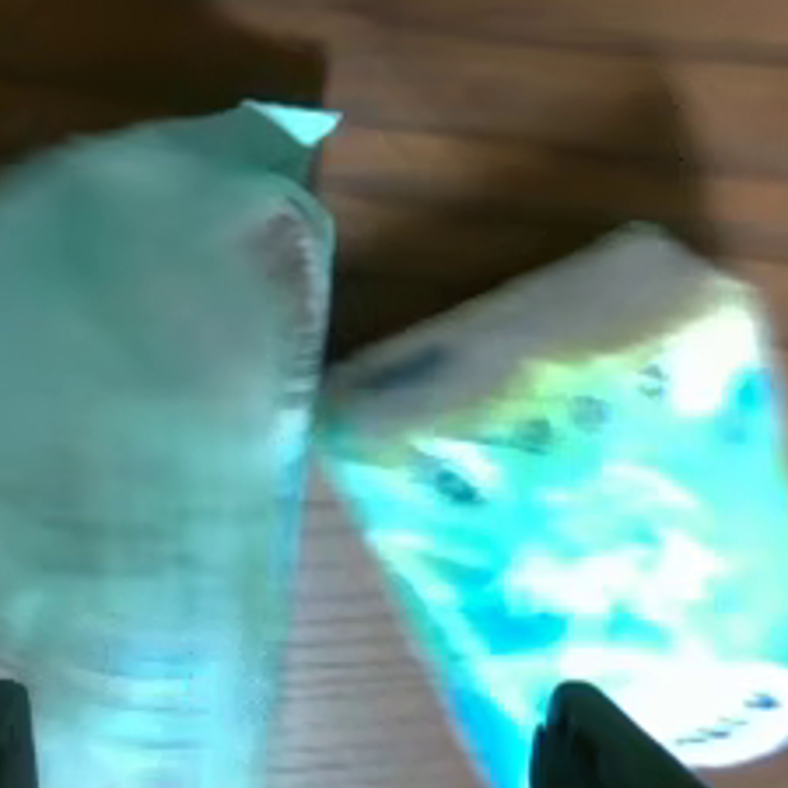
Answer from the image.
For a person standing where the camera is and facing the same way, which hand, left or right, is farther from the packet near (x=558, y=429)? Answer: left
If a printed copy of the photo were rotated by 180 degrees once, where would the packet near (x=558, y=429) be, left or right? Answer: left
